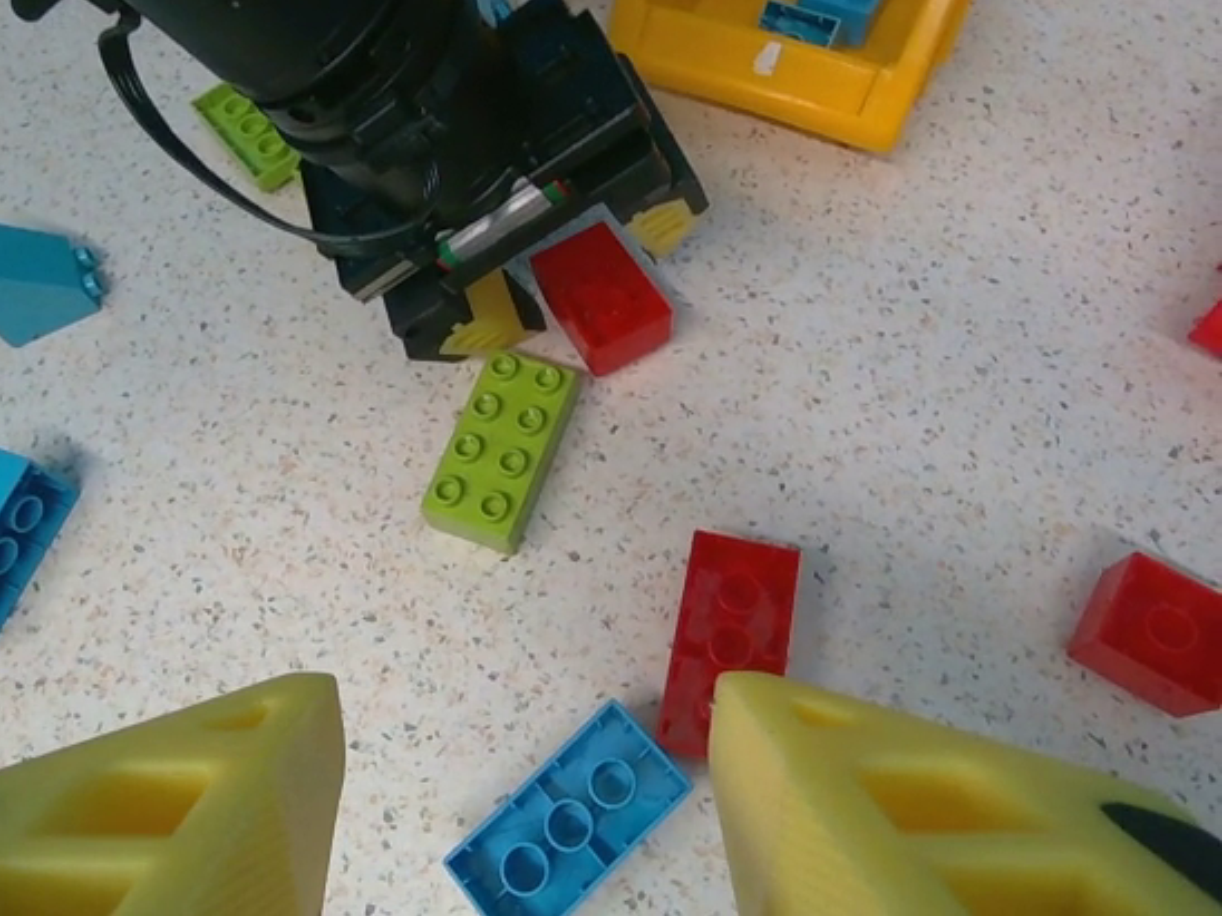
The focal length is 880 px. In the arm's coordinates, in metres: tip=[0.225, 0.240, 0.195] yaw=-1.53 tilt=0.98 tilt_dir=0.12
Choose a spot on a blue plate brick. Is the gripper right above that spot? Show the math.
Blue plate brick: at (565, 830)
Where the gripper would land: (590, 816)
Offset right in the picture ≈ -0.007 m
Offset up in the picture ≈ -0.004 m
Picture right, in the arm's axes = (cos(yaw), sin(yaw)) = (cos(-1.53), sin(-1.53)) = (0.041, -0.999)
Picture up, in the arm's axes = (-sin(yaw), cos(yaw)) = (0.999, 0.041)
Move = offset right × picture right + offset up × picture up = -0.007 × (0.041, -0.999) + (-0.004) × (0.999, 0.041) = (-0.004, 0.007) m
Goal = tip + move = (0.225, 0.240) + (-0.004, 0.007) = (0.221, 0.247) m
Distance to move = √((-0.004)² + 0.007²) = 0.008 m
Lined up (within 0.02 m)? 0.008 < 0.02, so yes
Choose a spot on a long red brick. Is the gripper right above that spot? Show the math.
Long red brick: at (732, 629)
Where the gripper would land: (590, 816)
Offset right in the picture ≈ 0.043 m
Offset up in the picture ≈ 0.048 m
Picture right, in the arm's axes = (cos(yaw), sin(yaw)) = (cos(-1.53), sin(-1.53)) = (0.041, -0.999)
Picture up, in the arm's axes = (-sin(yaw), cos(yaw)) = (0.999, 0.041)
Move = offset right × picture right + offset up × picture up = 0.043 × (0.041, -0.999) + 0.048 × (0.999, 0.041) = (0.050, -0.041) m
Goal = tip + move = (0.225, 0.240) + (0.050, -0.041) = (0.275, 0.199) m
Distance to move = √(0.050² + (-0.041)²) = 0.065 m
Lined up (within 0.02 m)? 0.065 ≥ 0.02, so no
